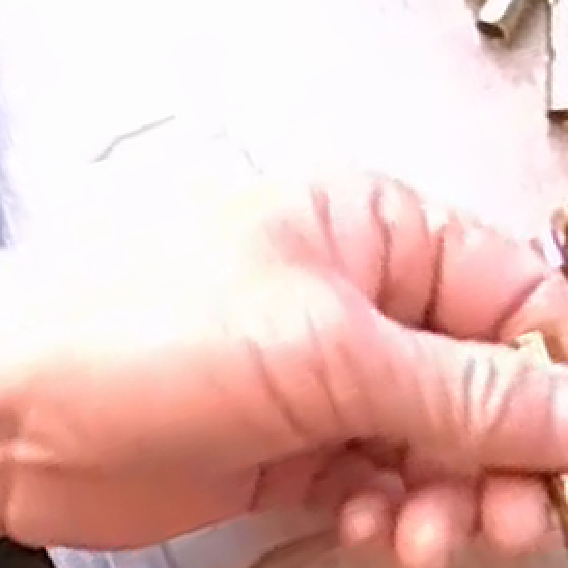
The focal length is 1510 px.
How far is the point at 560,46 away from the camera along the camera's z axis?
0.364 metres

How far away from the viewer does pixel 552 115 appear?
1.192 feet

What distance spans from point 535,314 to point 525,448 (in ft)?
0.098

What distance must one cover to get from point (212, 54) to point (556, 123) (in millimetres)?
83

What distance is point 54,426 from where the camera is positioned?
26.4 cm

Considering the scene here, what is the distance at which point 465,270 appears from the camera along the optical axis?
0.289m

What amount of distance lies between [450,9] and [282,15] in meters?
0.041

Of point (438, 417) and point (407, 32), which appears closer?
point (438, 417)

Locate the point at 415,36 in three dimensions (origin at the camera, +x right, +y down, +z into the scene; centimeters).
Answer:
(3.2, -6.0, 37.1)

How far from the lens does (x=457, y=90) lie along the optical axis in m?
0.367

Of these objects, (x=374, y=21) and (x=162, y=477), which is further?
(x=374, y=21)

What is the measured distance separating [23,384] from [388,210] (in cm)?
7.8

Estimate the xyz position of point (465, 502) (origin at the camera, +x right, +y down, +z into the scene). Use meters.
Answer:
(0.033, 0.040, 0.280)

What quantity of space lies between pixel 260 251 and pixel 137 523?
0.194 ft

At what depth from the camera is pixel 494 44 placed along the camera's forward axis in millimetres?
371

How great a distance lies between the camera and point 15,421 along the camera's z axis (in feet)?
0.863

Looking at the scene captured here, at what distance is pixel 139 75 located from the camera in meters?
0.361

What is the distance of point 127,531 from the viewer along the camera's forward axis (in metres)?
0.290

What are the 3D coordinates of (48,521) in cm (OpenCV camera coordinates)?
(-4.5, 4.5, 28.4)

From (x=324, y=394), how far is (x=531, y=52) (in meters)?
0.142
